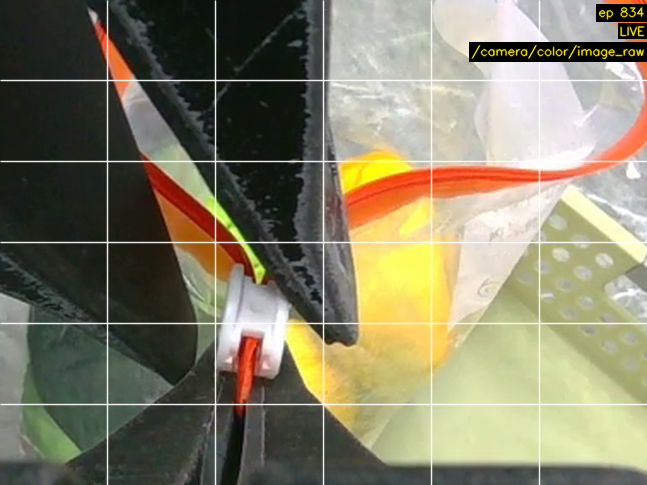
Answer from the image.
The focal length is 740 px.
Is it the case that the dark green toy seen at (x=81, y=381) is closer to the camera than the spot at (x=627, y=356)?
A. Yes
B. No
A.

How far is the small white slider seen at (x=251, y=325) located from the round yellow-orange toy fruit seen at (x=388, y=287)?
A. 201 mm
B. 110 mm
B.

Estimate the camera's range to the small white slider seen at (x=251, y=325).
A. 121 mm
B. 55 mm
A.

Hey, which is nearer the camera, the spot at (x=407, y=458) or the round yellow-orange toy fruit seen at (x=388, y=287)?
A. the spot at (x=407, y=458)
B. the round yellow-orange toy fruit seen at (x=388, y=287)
B.

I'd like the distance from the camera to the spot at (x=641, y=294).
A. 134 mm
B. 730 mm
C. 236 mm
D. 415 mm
D.

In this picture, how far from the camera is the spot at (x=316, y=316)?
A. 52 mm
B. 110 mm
B.

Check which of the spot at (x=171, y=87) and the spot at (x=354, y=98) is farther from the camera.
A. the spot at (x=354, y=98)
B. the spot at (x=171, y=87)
A.

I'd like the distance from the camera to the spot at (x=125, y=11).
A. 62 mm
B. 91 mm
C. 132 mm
A.

